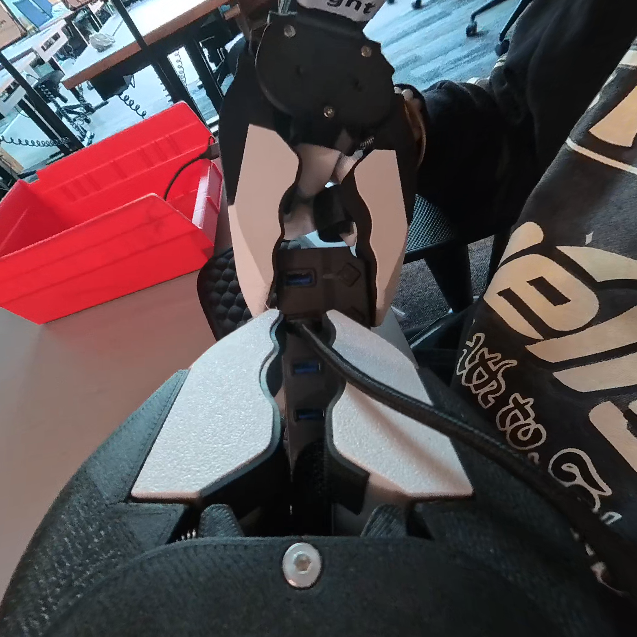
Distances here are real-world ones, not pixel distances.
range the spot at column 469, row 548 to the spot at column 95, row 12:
7.12 m
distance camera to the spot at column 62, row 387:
0.35 m
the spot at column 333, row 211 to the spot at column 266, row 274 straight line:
0.07 m
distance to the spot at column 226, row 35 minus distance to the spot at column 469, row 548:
2.41 m
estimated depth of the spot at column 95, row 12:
4.76 m
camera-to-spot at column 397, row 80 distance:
2.11 m
